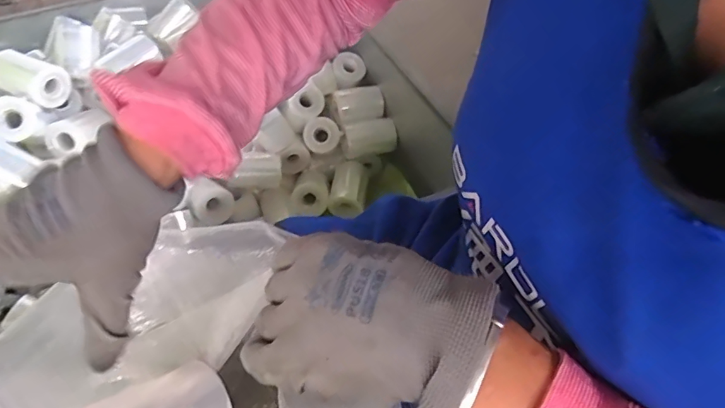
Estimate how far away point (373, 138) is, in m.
0.944
